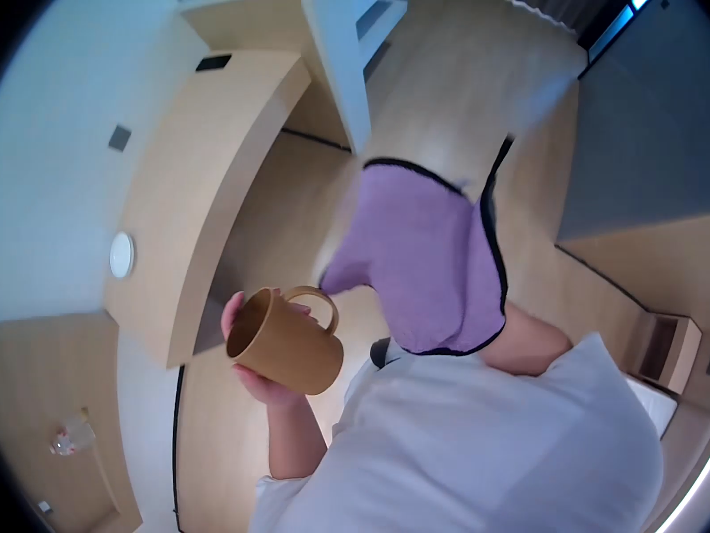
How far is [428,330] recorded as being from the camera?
0.809 ft

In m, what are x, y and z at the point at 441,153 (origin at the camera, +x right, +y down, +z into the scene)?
(0.516, -0.690, 1.507)

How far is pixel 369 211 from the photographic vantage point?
21.4cm

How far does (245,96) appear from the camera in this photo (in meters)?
0.643

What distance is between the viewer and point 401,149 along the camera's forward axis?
155.0 cm

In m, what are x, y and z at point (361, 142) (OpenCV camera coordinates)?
(0.030, -0.671, 1.382)

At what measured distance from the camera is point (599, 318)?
98.1cm

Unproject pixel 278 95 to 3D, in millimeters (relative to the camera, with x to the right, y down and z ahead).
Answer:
(-259, -552, 737)

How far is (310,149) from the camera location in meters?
1.532

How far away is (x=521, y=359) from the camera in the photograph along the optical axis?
0.938 feet

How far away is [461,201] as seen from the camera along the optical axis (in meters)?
0.254

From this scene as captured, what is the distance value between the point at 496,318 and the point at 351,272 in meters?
0.156

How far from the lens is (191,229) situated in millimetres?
689
